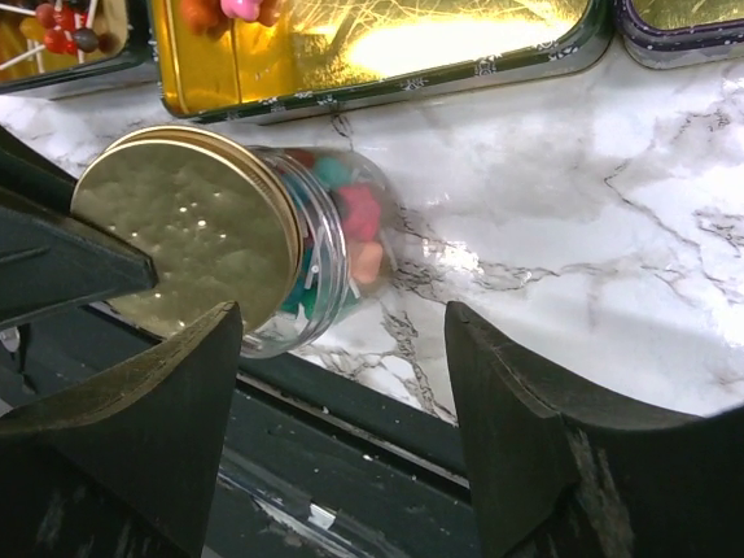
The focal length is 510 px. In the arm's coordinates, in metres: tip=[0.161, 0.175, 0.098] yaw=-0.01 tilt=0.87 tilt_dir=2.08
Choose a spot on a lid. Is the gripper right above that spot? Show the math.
Lid: pixel (182, 194)
Spot straight below the gripper: (447, 269)
Error right in the image ≈ -0.058 m
Error up in the image ≈ 0.035 m
Image right, in the arm's axes = (cos(yaw), sin(yaw)) = (cos(-0.01), sin(-0.01)) = (1.000, -0.010)
Image up, in the arm's axes = (-sin(yaw), cos(yaw)) = (0.010, 1.000)
Move = error right · image right + error up · image up = -0.058 · (1.000, -0.010) + 0.035 · (0.010, 1.000) = (-0.058, 0.036) m
Goal = tip + move = (0.161, 0.175) + (-0.058, 0.036) = (0.103, 0.211) m
Length of the move = √((-0.058)² + 0.036²) = 0.068 m
Lined up (within 0.02 m)? 0.068 ≥ 0.02, so no
